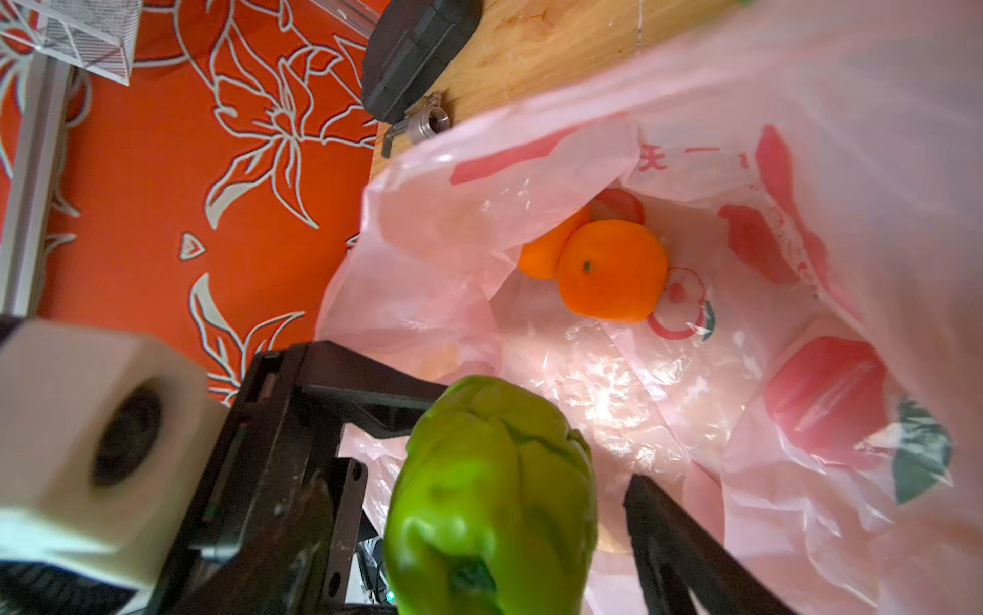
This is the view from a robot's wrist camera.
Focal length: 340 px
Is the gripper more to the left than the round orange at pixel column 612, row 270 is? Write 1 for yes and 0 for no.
1
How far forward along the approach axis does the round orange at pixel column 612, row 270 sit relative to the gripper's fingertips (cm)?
15.3
